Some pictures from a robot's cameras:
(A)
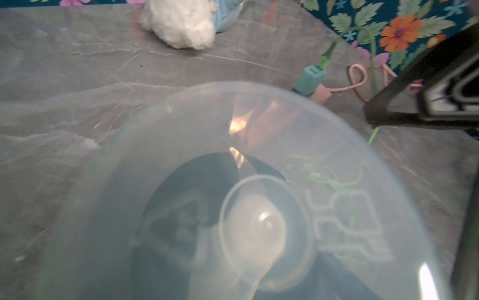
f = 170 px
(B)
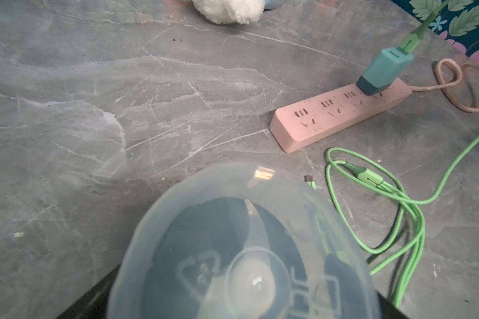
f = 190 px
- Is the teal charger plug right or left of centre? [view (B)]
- Right.
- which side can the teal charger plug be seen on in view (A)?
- Right.
